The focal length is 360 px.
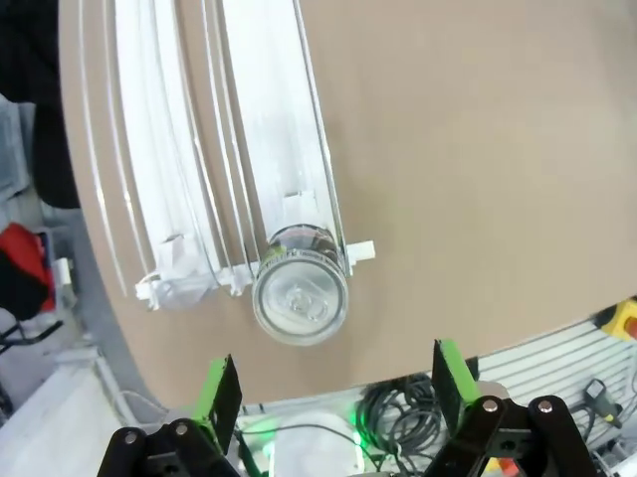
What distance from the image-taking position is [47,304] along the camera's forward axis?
3.627 feet

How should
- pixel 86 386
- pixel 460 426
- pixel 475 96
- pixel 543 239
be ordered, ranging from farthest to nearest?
1. pixel 86 386
2. pixel 543 239
3. pixel 475 96
4. pixel 460 426

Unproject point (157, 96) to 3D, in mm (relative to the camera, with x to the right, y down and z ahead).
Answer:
(-153, -139, 300)

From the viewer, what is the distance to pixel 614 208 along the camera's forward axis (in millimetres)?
344

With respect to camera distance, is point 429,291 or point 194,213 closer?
point 194,213

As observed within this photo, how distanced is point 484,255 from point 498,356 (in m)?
0.294

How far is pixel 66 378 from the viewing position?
1.278 meters

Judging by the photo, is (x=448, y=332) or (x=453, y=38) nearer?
(x=453, y=38)

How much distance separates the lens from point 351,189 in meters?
0.336

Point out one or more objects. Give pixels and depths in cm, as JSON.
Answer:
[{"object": "dark can", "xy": [299, 297], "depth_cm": 20.2}, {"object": "white dispenser", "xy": [269, 119], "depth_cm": 30.9}, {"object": "brown table", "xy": [478, 149], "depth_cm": 32.7}]

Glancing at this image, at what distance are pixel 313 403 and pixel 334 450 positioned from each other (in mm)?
86

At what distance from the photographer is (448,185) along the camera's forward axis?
1.101 ft

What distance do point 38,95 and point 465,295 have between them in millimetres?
953

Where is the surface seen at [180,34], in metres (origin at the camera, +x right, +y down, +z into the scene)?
(-0.132, -0.200, 0.287)

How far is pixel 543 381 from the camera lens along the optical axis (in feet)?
1.846

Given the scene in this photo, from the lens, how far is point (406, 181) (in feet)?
1.097

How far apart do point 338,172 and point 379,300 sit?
13.6 cm

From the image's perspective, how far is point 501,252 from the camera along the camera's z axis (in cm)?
35.4
